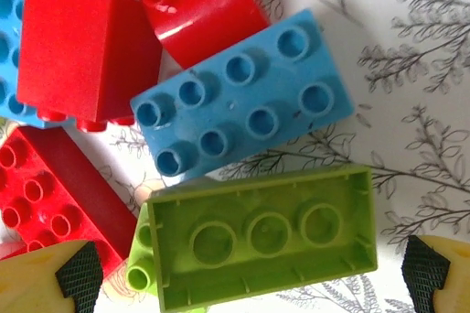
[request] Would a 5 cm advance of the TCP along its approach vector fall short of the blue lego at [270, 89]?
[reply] no
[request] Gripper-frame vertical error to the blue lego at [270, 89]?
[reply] 37 mm up
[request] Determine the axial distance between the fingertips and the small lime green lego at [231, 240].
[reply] approx. 6 mm
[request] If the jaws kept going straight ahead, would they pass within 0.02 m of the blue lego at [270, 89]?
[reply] no
